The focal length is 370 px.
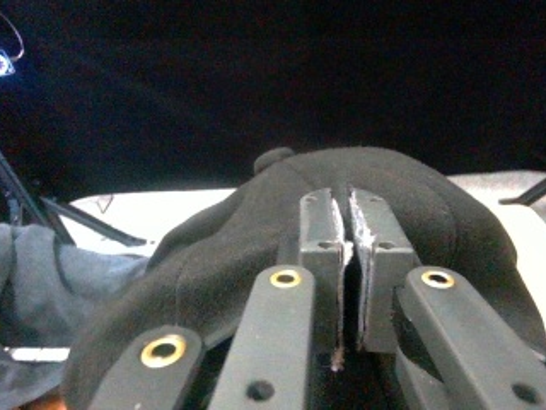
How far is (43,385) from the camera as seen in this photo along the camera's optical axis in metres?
0.477

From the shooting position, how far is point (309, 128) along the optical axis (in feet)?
4.541

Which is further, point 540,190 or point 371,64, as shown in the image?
point 540,190

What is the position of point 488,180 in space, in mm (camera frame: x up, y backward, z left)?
(104, -1481, -905)

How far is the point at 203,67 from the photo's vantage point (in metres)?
1.249

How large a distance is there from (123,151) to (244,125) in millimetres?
492

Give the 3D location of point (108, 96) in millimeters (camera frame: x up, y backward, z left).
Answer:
(378, -1335, 569)

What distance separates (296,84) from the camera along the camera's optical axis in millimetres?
1271

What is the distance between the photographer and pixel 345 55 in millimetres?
1194

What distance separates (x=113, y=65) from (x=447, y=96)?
3.751 feet

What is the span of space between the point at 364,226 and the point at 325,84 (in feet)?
4.129

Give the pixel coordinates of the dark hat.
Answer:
(437, 205)

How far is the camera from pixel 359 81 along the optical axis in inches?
49.12

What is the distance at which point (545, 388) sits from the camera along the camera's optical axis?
0.149 ft

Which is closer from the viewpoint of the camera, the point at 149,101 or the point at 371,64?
the point at 371,64

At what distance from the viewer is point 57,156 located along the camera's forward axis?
4.942 feet

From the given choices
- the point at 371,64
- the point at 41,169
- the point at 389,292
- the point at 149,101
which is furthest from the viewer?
the point at 41,169

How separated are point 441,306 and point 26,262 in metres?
0.522
